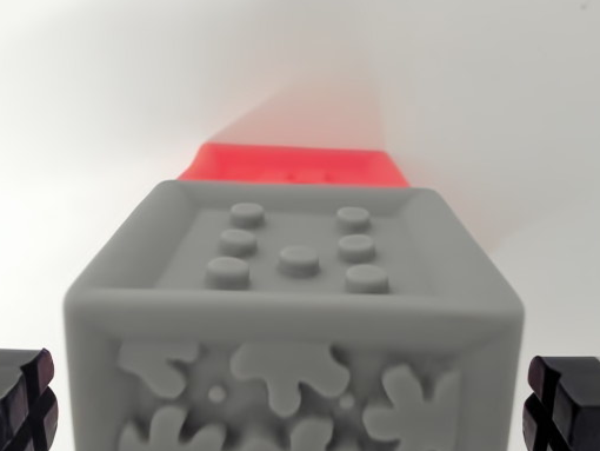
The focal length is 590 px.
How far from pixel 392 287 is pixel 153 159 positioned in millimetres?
110

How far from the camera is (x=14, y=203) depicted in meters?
0.17

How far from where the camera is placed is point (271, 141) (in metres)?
0.17

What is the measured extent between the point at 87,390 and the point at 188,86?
0.357 ft

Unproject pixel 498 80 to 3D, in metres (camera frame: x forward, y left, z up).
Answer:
(0.164, -0.055, 0.040)

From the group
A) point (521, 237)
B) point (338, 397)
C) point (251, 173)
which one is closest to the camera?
point (338, 397)

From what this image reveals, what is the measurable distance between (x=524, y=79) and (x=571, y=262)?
0.188 ft

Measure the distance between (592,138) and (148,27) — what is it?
127 millimetres

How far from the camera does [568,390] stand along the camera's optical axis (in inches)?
3.70

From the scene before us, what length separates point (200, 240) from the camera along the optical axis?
89mm

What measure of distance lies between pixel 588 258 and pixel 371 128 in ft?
0.25

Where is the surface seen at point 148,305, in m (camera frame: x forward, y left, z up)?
(0.070, 0.018, -0.009)

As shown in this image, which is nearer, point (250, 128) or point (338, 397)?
point (338, 397)

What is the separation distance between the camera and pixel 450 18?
159 mm

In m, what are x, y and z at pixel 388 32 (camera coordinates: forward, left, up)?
(0.160, -0.024, 0.052)

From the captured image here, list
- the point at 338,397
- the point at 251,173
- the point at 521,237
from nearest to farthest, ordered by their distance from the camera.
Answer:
the point at 338,397 → the point at 251,173 → the point at 521,237

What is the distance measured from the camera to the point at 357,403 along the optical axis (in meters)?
0.07

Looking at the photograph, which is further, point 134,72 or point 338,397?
point 134,72

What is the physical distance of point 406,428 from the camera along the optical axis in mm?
74

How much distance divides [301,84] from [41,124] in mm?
74

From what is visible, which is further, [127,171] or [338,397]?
[127,171]

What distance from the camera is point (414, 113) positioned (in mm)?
166

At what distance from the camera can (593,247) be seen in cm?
17.9
